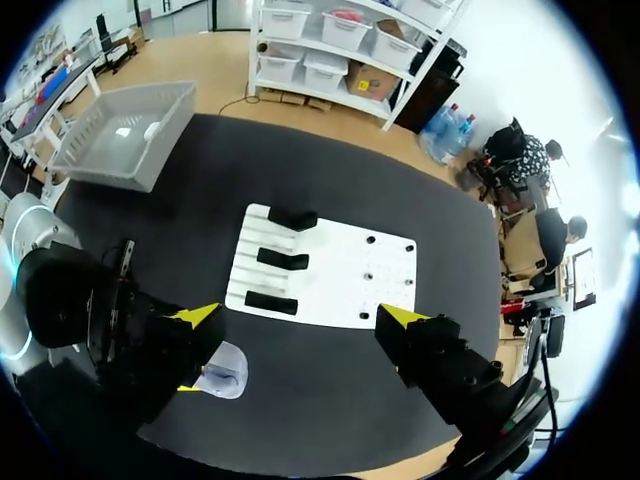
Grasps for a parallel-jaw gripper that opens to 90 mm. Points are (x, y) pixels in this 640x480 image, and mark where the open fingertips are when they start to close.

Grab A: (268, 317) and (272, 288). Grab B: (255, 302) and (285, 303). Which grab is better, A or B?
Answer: A

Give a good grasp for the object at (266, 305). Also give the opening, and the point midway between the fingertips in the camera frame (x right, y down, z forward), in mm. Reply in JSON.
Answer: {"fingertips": [[267, 317], [272, 287]], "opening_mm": 41, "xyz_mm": [-49, 92, 266]}

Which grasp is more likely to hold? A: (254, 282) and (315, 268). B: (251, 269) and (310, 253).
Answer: B

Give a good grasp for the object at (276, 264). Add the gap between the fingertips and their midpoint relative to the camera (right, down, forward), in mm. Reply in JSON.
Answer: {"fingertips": [[278, 276], [283, 247]], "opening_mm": 40, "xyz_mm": [-36, 38, 286]}

